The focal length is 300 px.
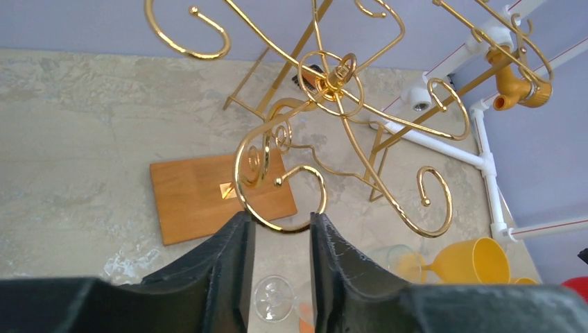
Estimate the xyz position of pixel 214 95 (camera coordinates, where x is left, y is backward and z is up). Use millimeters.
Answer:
(152, -545, 132)

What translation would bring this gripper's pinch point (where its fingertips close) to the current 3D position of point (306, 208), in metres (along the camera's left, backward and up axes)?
(-0.024, -0.394, -0.049)

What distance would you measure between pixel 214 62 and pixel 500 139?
79.6cm

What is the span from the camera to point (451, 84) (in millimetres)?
928

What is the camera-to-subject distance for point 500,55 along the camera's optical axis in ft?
1.335

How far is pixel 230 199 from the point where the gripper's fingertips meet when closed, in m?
0.336

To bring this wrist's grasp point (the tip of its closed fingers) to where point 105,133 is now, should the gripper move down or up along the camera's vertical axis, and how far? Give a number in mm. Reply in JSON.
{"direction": "up", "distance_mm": 76}

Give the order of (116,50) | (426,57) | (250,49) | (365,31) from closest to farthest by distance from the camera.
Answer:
(116,50) → (250,49) → (365,31) → (426,57)

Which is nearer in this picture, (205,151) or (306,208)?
(205,151)

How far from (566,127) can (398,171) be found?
43.3 centimetres

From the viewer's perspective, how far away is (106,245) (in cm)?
39.7

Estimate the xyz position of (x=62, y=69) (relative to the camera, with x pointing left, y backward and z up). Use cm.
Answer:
(36.0, -45.2, 15.1)

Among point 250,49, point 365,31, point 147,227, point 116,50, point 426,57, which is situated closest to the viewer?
point 147,227

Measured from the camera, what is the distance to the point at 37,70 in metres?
0.437

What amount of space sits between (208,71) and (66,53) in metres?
0.217

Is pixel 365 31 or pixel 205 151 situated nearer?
pixel 205 151

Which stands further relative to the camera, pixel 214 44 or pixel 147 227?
pixel 214 44

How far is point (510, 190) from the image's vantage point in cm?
83.8

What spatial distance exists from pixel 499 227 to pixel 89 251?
822 mm

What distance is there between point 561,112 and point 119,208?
0.956 meters

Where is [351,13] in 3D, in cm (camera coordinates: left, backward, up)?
(-10.4, -57.0, 29.6)

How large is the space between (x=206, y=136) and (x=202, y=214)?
0.141m

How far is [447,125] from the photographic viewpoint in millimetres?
811

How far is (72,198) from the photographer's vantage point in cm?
39.9

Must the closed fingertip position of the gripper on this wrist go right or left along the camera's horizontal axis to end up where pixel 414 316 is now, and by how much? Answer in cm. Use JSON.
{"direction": "right", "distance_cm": 1.9}

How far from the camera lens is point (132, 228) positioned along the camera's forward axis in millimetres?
417

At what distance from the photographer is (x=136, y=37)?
0.480 meters
